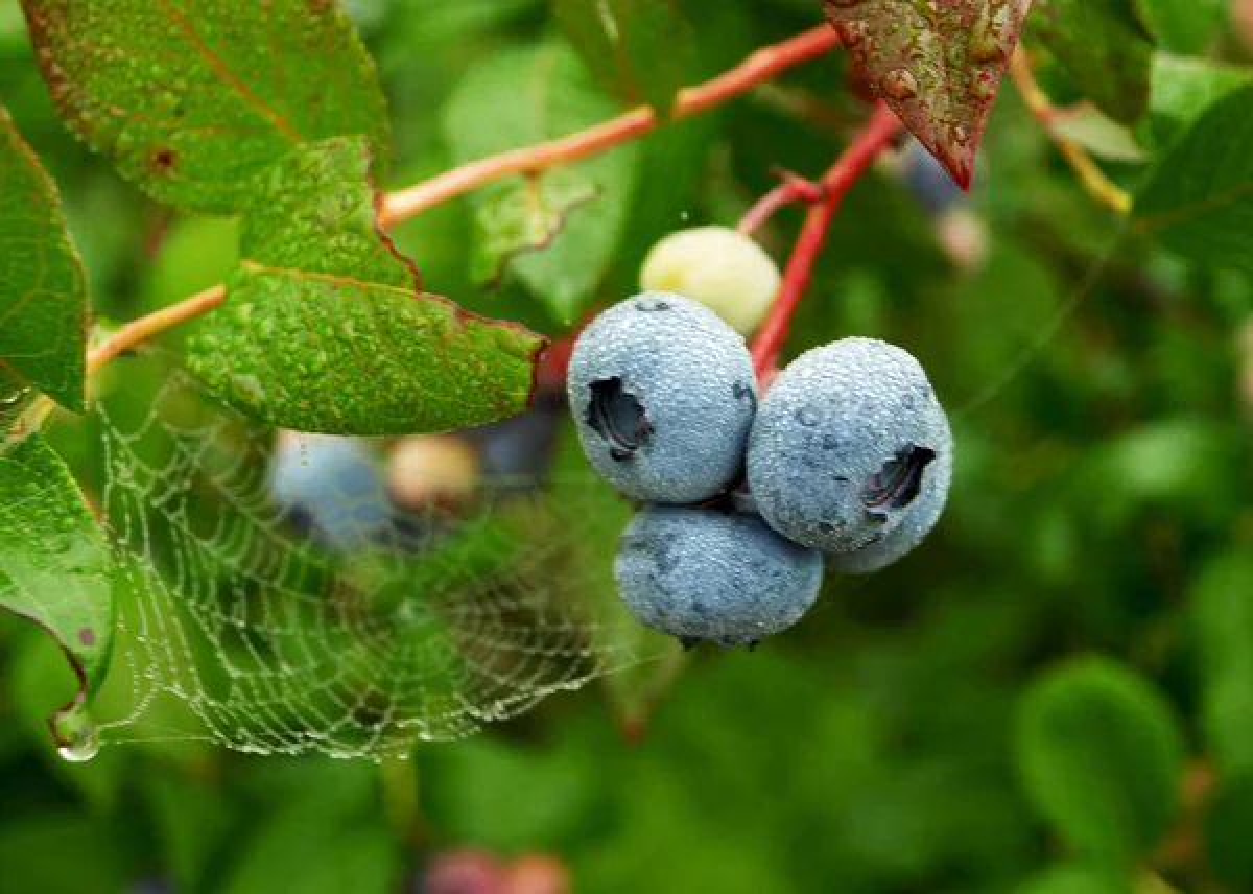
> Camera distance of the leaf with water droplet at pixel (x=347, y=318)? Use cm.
13.8 centimeters
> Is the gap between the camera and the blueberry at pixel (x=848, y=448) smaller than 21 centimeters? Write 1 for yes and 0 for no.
1
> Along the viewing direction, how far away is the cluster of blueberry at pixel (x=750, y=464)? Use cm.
13.6 centimeters
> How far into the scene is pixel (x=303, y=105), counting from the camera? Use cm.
15.9 centimeters
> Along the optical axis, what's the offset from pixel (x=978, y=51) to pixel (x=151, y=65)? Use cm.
2.5 centimeters
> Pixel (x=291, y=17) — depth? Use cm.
15.5 centimeters
